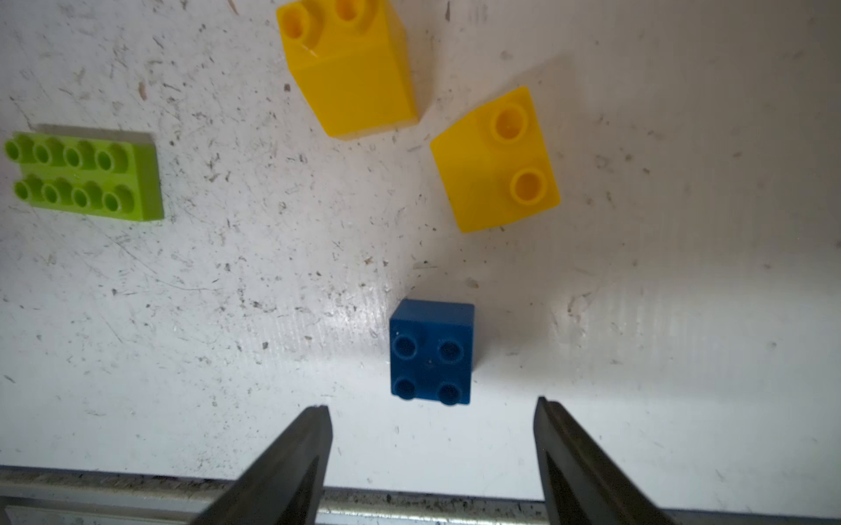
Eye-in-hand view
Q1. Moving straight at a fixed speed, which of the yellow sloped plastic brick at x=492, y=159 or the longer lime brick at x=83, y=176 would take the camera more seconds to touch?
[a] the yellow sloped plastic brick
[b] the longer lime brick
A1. b

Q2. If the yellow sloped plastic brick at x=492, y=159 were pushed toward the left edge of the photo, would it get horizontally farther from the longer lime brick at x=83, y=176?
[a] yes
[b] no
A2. b

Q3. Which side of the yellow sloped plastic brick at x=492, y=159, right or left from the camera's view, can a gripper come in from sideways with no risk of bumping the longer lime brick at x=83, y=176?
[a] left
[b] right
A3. b

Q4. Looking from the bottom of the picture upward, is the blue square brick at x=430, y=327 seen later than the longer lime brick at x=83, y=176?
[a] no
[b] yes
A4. a

